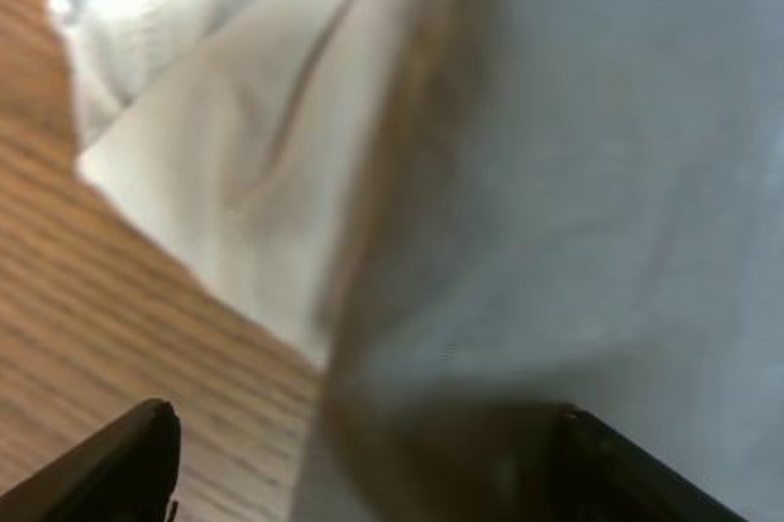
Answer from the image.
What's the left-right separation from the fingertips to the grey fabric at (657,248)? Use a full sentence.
For the fingers to line up with the grey fabric at (657,248), the hand should shift 6.8 cm to the right.
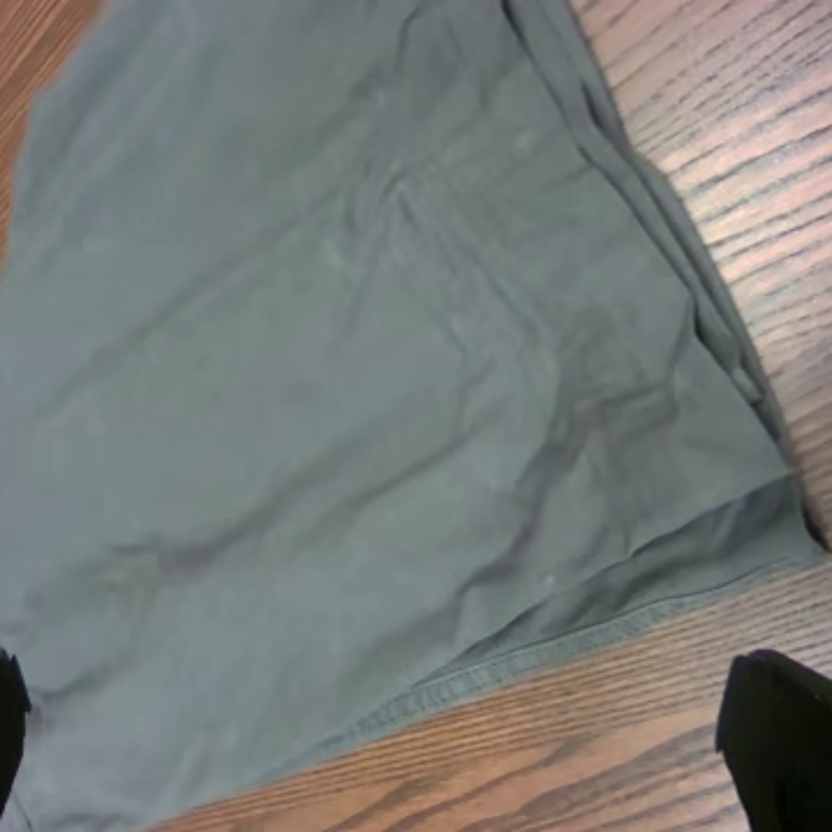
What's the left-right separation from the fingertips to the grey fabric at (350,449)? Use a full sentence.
For the fingers to line up with the grey fabric, the hand should shift 1.0 cm to the left.
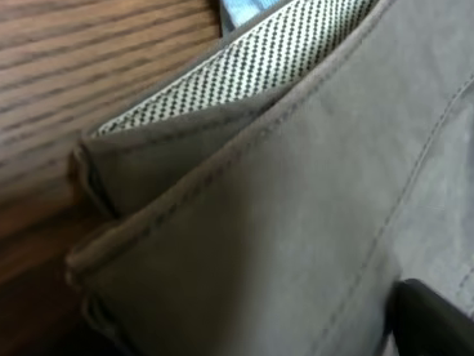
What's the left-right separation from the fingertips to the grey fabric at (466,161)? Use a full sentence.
For the fingers to line up with the grey fabric at (466,161), the hand should shift 5.5 cm to the right.
